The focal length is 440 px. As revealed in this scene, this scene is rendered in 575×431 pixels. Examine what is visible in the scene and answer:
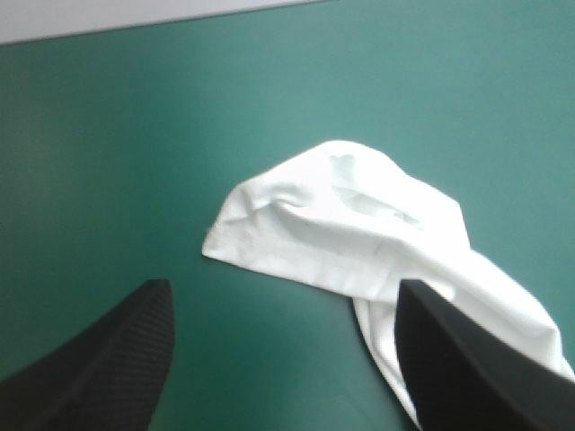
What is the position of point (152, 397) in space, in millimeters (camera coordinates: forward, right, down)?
(104, -31, 47)

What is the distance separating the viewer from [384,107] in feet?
1.037

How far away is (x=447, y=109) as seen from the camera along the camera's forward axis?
0.318 meters

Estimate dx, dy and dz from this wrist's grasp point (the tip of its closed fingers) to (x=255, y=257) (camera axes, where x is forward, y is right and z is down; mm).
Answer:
(164, -20, 9)

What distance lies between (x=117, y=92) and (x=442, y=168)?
9.10 inches

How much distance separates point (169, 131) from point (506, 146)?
9.19 inches

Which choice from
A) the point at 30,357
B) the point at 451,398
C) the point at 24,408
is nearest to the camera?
the point at 24,408

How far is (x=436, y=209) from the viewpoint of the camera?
293 millimetres

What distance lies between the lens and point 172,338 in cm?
11.7

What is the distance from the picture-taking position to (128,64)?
319 millimetres

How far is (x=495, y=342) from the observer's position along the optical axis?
85mm

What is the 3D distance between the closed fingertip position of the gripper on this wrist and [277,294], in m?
0.164

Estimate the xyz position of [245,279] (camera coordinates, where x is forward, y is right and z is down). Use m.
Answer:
(0.282, -0.024, 0.055)

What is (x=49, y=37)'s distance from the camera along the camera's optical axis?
12.73 inches

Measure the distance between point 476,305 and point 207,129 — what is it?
207 millimetres

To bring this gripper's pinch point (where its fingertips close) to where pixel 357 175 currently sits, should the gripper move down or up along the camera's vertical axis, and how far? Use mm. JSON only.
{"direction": "up", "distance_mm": 43}

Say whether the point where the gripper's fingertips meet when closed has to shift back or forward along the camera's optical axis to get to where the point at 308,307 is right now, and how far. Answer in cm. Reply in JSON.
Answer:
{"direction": "forward", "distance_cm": 16.0}

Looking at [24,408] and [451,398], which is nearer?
[24,408]

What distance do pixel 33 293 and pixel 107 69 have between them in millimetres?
158

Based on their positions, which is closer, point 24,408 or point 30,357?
point 24,408

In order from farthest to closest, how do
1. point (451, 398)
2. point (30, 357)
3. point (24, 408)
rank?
1. point (30, 357)
2. point (451, 398)
3. point (24, 408)

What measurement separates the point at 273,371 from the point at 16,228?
0.185 metres

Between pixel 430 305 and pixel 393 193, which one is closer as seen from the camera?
pixel 430 305

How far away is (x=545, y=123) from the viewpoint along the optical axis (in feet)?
1.042

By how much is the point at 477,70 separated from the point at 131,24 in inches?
10.07

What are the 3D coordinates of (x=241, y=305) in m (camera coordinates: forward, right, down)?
(0.278, -0.027, 0.070)

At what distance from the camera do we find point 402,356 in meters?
0.113
